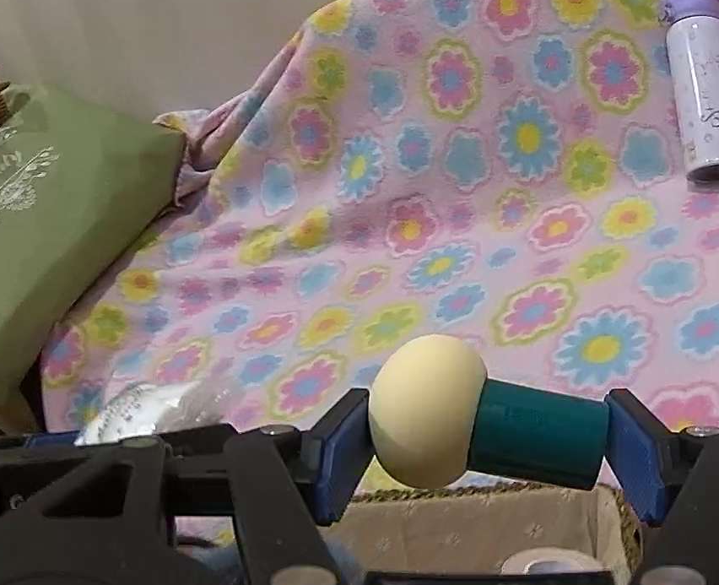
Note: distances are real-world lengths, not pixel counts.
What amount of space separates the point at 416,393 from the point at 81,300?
637 millimetres

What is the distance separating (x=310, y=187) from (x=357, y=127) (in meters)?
0.090

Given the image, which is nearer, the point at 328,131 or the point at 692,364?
the point at 692,364

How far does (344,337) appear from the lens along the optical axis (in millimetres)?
543

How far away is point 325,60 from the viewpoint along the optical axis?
66.1 cm

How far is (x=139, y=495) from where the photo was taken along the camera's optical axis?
0.266ft

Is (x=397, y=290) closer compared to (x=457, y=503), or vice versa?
(x=457, y=503)

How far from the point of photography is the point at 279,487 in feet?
0.273

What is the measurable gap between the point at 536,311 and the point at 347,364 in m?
0.154

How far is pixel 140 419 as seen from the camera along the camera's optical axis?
213 millimetres

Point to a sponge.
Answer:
(476, 425)

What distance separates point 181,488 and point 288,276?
585mm

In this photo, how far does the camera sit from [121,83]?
83.4 cm

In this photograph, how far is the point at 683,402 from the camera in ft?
1.024

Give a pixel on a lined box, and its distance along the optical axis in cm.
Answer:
(476, 524), 33.7 cm

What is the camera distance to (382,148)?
2.165 feet

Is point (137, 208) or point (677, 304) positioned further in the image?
point (137, 208)

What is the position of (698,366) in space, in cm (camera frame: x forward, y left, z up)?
(32.6, -19.4, -4.6)

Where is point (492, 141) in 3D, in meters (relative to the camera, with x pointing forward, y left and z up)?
(0.605, -0.130, 0.150)
